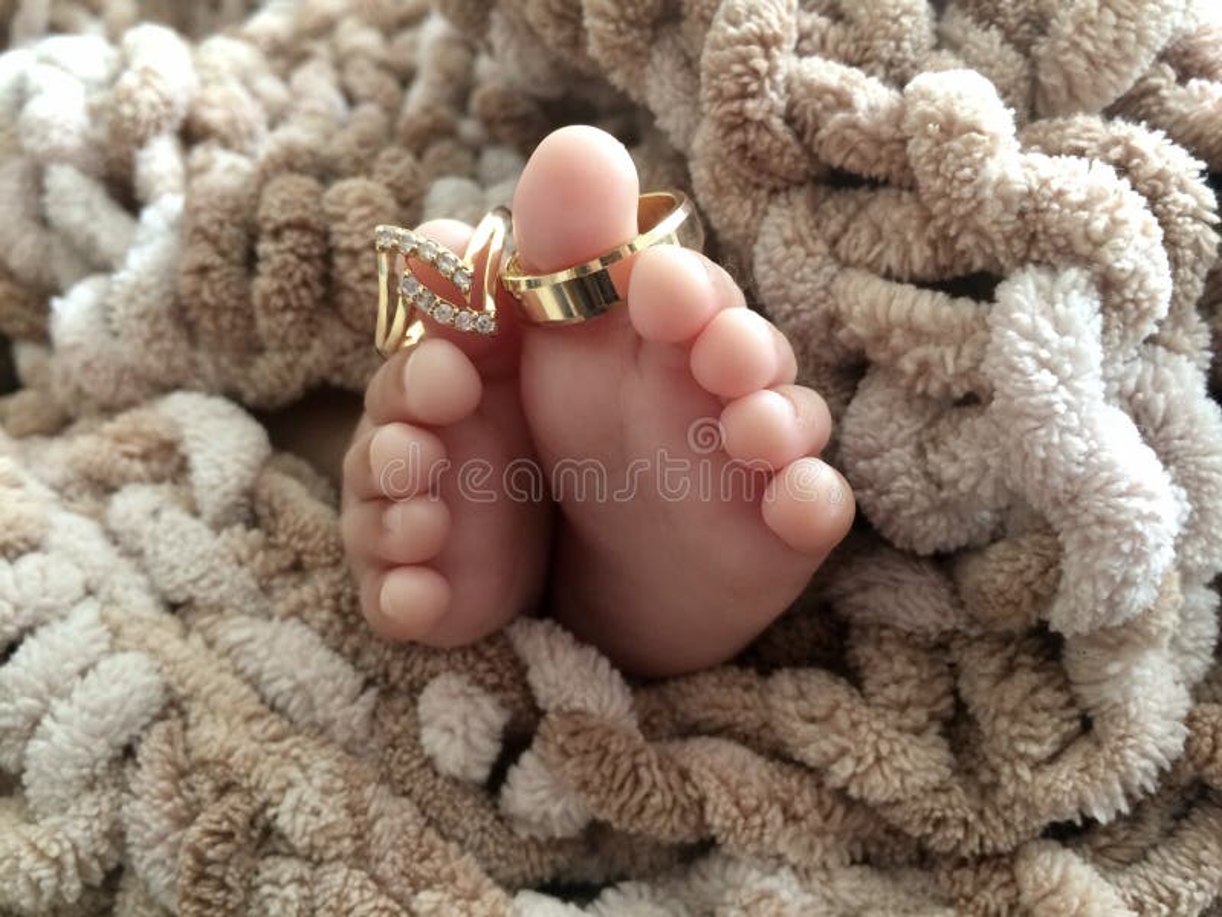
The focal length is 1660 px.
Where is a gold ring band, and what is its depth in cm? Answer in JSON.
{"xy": [594, 274], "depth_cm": 16.4}
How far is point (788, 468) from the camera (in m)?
0.162
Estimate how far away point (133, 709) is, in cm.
18.1
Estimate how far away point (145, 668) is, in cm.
18.4
